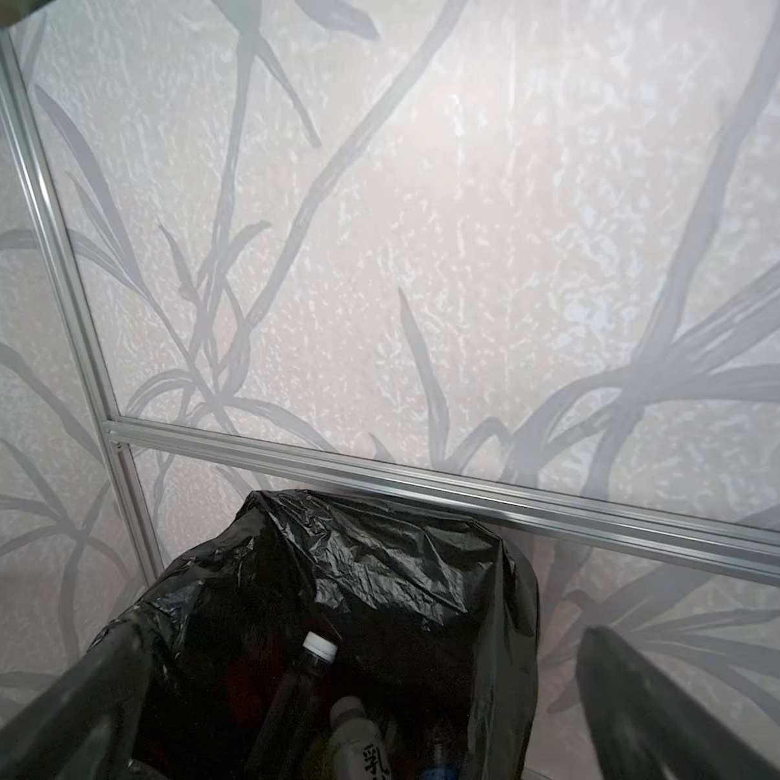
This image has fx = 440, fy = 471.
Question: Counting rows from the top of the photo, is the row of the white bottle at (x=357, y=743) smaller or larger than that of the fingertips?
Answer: The row number is larger for the white bottle at (x=357, y=743).

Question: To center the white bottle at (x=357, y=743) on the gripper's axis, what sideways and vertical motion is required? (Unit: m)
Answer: The gripper should go 0.004 m to the right and 0.409 m down.

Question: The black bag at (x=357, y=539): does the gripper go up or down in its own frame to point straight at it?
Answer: For pointing at the black bag at (x=357, y=539), the required vertical shift in the gripper's frame is down.

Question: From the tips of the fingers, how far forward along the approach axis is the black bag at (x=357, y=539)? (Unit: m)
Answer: Roughly 0.278 m ahead of the tips.

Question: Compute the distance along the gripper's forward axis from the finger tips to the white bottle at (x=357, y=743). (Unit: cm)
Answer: Approximately 18.5 cm.

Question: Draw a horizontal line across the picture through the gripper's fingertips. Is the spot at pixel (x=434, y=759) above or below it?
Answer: In the picture, the spot at pixel (x=434, y=759) is below the gripper's fingertips.

